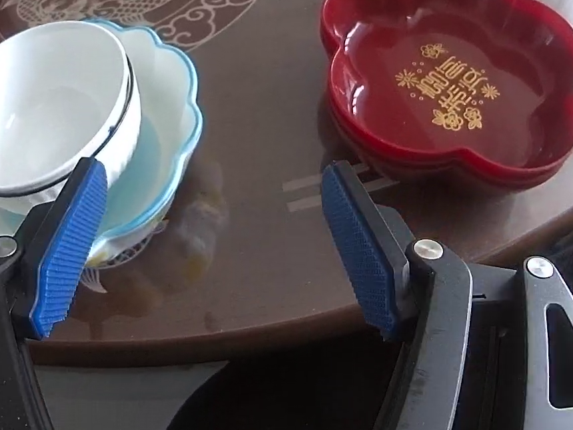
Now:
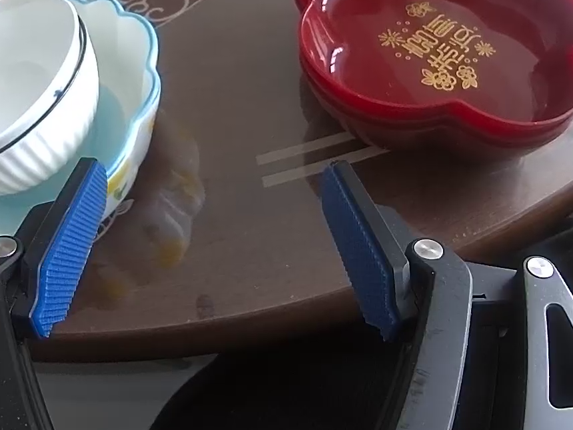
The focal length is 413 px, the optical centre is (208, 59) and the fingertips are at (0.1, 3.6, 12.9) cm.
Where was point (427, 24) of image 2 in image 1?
[439, 65]
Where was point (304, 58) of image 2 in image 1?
[330, 99]
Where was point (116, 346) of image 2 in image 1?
[146, 351]
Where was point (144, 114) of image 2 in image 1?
[187, 150]
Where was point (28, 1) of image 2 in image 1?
[71, 29]
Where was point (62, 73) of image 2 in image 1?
[115, 111]
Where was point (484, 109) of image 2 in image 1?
[487, 154]
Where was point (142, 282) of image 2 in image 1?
[170, 293]
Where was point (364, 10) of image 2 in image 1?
[383, 50]
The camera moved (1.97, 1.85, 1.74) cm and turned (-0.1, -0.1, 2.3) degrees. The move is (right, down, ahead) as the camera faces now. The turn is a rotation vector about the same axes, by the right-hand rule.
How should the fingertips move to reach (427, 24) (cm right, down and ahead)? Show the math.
In image 1: (439, 65)
Lens distortion: too large to triangulate
Depth by eye: about 22.1 cm
Right of the camera: about 13.1 cm
Down from the camera: about -2.1 cm
Offset = (right, down, depth) - fingertips = (13.1, -2.1, 22.1) - (0.1, 3.6, 12.9) = (13.0, -5.7, 9.2) cm
Is that point where the fingertips would close? no
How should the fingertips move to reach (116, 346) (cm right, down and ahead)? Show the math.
In image 1: (146, 351)
Lens distortion: too large to triangulate
Depth by eye: about 15.0 cm
Right of the camera: about -4.1 cm
Down from the camera: about 13.0 cm
Offset = (right, down, depth) - fingertips = (-4.1, 13.0, 15.0) - (0.1, 3.6, 12.9) = (-4.2, 9.4, 2.1) cm
Is that point where the fingertips would close? no
